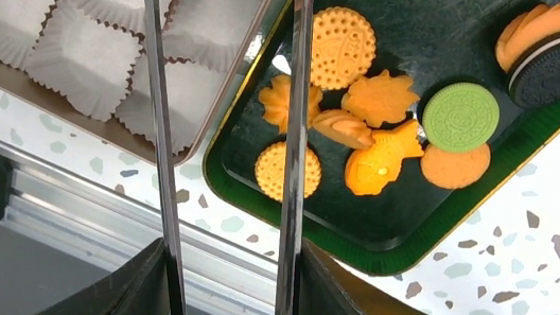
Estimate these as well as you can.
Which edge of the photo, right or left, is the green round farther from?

left

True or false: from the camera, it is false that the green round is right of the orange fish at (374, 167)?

false

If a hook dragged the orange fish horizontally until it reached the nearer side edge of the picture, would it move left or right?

right

